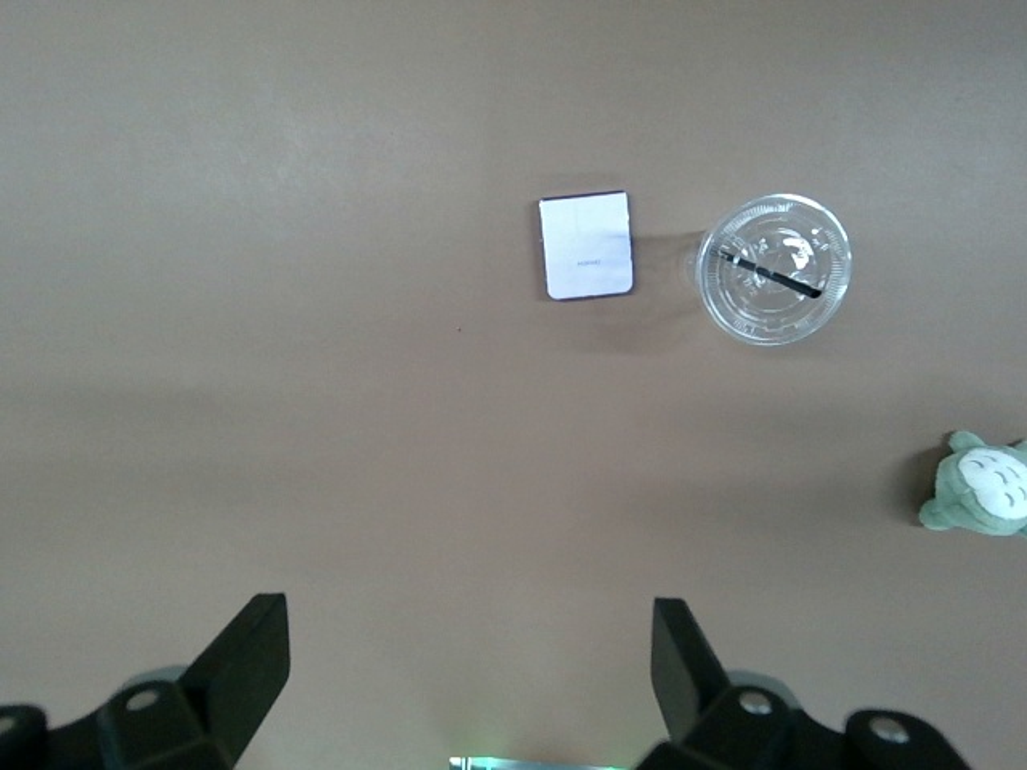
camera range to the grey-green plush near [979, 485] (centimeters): 51.0
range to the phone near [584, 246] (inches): 20.9
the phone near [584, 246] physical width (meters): 0.077
